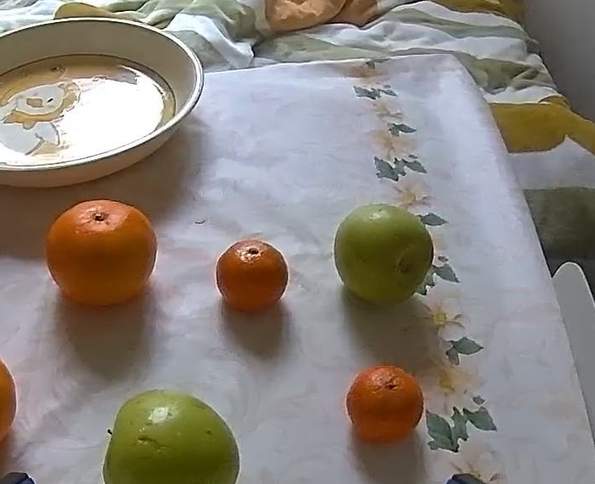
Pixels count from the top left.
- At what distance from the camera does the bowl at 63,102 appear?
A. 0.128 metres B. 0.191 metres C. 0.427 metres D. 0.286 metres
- C.
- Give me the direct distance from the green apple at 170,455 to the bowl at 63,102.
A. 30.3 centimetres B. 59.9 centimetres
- A.
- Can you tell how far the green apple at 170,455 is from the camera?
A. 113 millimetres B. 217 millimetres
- B.
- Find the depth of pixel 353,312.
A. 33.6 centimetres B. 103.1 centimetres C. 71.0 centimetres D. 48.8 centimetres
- A.
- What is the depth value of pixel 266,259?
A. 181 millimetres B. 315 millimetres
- B.
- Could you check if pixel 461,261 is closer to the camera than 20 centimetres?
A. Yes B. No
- B.
